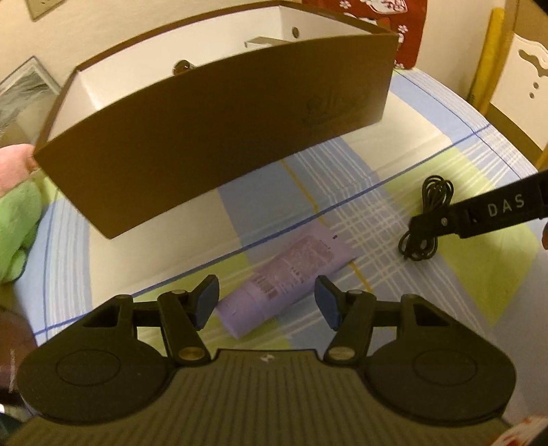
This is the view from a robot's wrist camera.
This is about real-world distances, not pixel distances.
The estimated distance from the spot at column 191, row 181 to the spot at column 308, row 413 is 20.5 cm.
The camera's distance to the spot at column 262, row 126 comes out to 20.8 cm.
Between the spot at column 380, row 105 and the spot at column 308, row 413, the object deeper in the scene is the spot at column 380, row 105.
